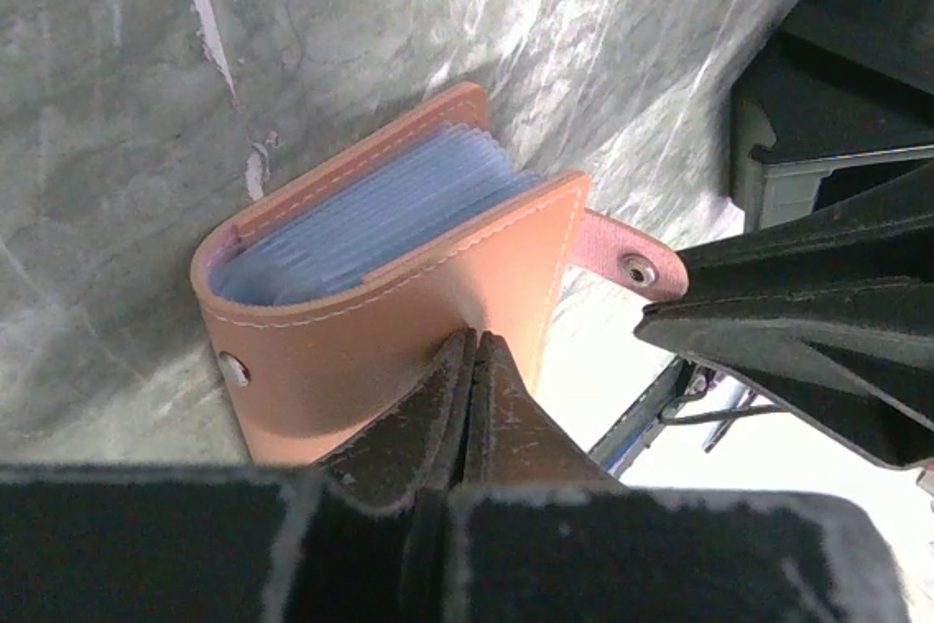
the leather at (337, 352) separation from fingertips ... 37 millimetres
